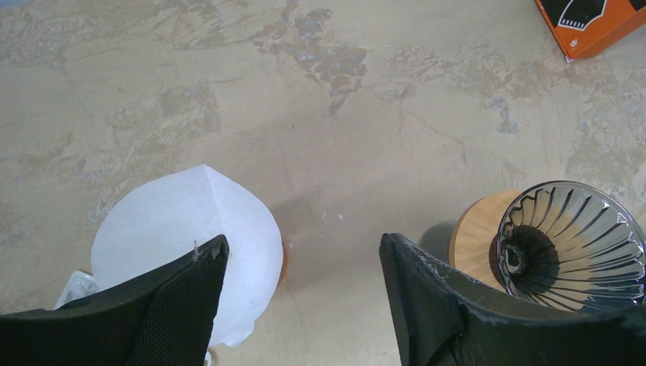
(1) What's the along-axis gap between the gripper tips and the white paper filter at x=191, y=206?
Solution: 46 millimeters
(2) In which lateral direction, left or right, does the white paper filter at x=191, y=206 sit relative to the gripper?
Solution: Left
